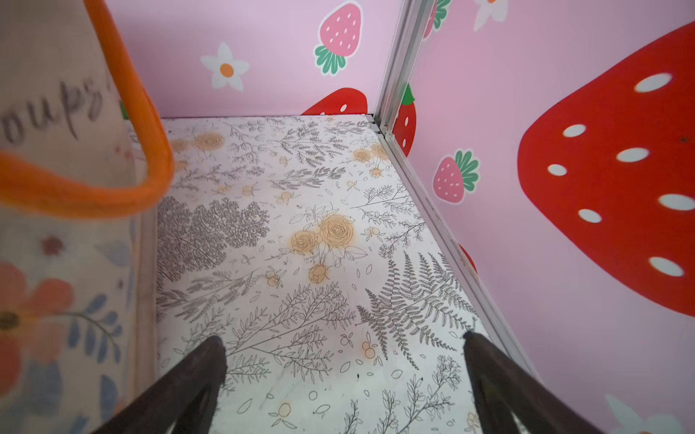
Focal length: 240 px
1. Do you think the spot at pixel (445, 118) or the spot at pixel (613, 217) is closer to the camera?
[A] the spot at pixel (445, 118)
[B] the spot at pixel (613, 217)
[B] the spot at pixel (613, 217)
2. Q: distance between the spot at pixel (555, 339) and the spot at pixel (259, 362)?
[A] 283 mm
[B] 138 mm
[A] 283 mm
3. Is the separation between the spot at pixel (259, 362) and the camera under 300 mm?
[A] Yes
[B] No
[A] Yes
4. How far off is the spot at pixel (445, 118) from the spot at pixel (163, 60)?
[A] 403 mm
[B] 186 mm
[A] 403 mm
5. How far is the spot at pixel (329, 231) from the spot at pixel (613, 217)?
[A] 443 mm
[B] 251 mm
[B] 251 mm
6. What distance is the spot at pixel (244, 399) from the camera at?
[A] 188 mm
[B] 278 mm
[A] 188 mm
